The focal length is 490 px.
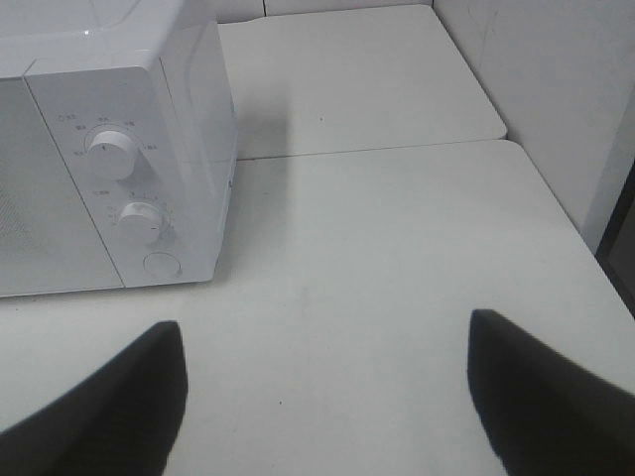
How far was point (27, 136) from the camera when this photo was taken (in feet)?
1.28

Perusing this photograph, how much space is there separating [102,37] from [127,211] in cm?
13.9

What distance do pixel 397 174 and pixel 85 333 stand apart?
0.41m

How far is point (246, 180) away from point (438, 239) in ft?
0.83

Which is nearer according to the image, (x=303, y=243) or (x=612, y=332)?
(x=612, y=332)

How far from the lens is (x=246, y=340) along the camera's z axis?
463 millimetres

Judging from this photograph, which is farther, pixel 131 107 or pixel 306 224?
pixel 306 224

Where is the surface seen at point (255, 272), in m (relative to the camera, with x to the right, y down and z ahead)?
(-0.066, 0.055, 0.526)

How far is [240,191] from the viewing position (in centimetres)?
62.7

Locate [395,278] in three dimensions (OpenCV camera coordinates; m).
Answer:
(0.081, 0.060, 0.519)

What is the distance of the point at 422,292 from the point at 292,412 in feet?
0.59

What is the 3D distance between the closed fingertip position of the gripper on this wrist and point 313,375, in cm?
33.3

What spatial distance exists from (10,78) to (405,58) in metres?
0.70

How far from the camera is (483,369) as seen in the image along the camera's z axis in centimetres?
11.3

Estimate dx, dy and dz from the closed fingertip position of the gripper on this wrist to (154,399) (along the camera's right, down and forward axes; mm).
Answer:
(-36, 8, -11)

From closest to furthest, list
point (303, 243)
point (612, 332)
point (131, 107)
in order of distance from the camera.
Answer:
1. point (131, 107)
2. point (612, 332)
3. point (303, 243)

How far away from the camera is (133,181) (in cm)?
41.9

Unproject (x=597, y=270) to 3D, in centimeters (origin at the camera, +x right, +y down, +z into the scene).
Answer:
(29.1, 5.2, 52.2)

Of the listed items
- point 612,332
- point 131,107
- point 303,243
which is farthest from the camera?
point 303,243

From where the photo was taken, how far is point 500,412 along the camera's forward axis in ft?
0.34

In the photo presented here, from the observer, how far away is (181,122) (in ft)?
1.40

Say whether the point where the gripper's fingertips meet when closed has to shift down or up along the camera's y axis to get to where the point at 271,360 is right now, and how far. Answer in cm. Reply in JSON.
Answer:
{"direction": "down", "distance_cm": 9.5}

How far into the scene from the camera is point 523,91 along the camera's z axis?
658 millimetres

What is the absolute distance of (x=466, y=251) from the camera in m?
0.55

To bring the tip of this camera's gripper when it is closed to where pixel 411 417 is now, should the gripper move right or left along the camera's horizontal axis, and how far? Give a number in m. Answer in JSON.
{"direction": "right", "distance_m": 0.076}

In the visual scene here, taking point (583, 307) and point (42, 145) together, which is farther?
point (583, 307)

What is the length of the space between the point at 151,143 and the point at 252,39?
662 millimetres
